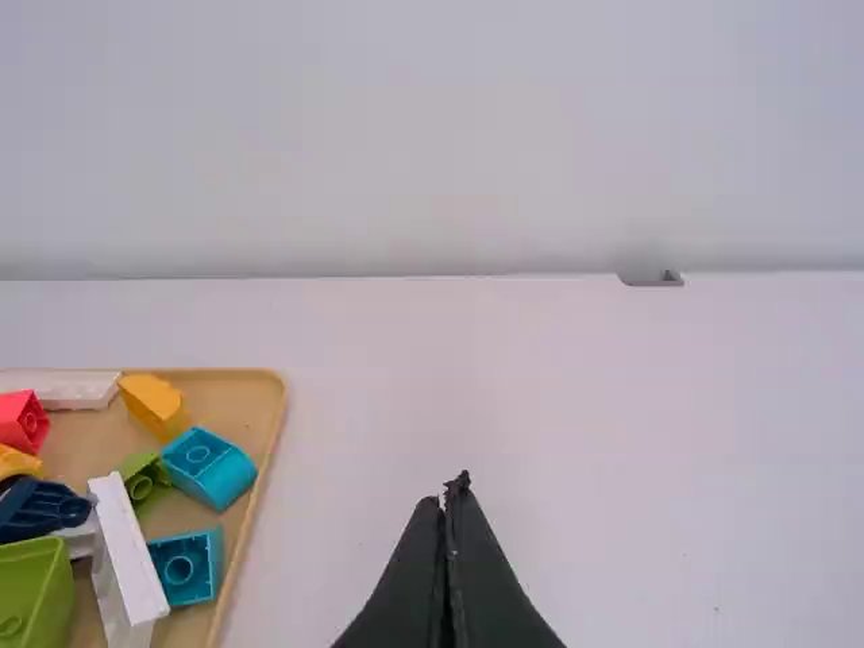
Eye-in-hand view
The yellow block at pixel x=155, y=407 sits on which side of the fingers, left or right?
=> left
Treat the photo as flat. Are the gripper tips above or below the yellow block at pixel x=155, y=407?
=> below
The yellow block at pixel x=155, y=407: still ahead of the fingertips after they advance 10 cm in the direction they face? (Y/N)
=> Y
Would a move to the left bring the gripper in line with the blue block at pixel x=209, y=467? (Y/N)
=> Y
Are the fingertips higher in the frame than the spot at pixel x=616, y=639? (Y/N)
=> Y
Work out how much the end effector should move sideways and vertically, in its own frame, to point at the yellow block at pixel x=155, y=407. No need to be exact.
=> left by 19 cm and down by 12 cm
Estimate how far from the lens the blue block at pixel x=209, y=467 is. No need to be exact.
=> about 31 cm
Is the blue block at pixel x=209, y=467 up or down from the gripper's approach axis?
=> down
